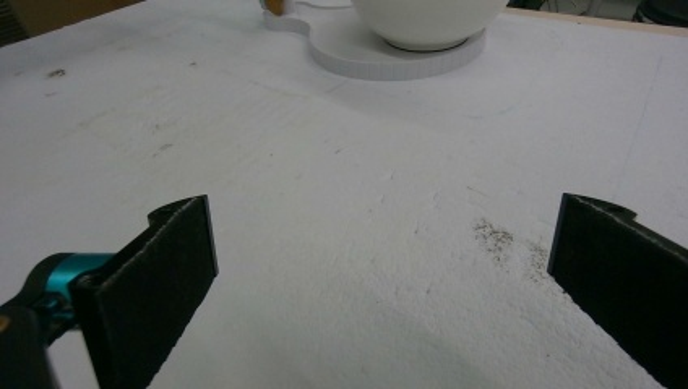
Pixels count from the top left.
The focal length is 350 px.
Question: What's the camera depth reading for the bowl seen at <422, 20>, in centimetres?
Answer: 25.4 centimeters

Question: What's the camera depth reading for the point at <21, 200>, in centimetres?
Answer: 22.6 centimeters

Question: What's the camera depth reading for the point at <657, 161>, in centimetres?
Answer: 19.3 centimeters

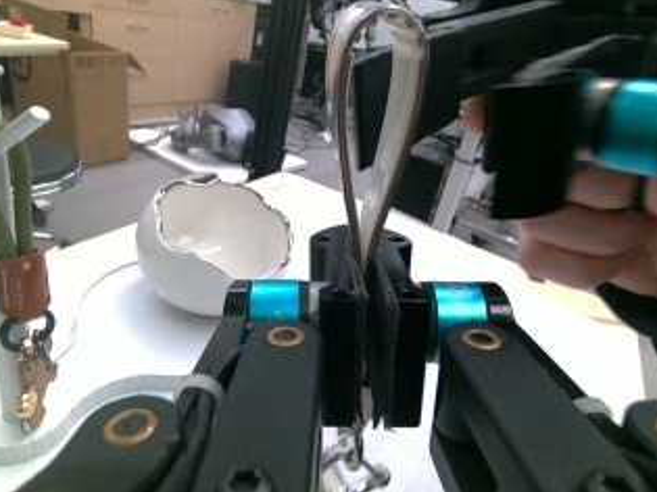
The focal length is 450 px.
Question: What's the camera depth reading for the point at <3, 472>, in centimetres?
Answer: 25.9 centimeters

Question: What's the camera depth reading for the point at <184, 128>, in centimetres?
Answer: 253.4 centimeters

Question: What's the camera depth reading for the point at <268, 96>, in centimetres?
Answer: 143.0 centimeters

